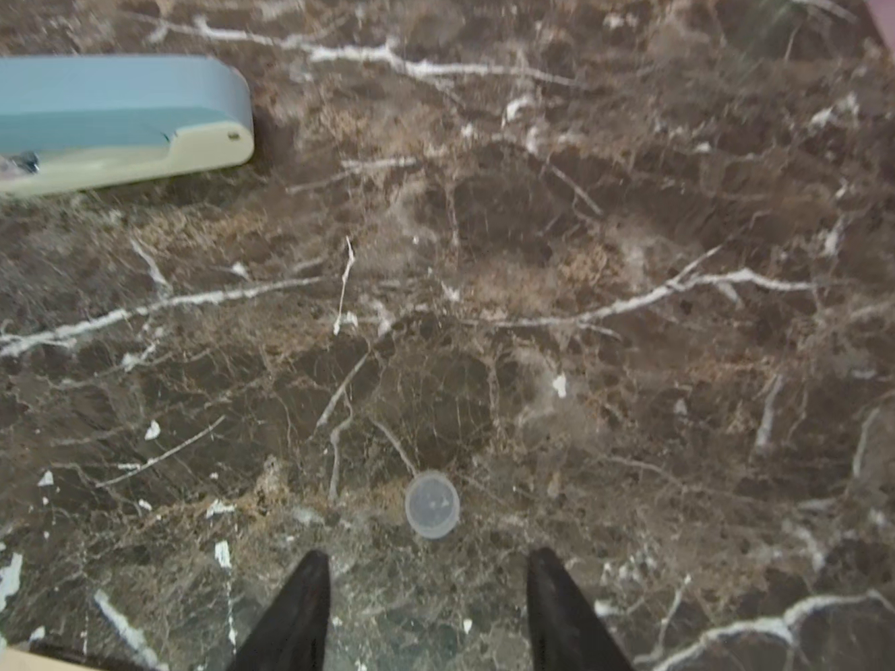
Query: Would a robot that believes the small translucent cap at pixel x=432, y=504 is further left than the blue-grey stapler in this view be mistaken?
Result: yes
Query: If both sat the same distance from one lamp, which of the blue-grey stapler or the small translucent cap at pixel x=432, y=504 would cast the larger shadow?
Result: the blue-grey stapler
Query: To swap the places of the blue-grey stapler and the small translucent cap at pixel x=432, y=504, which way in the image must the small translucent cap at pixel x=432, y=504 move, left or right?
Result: left
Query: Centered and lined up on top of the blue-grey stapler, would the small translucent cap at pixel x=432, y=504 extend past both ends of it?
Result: no
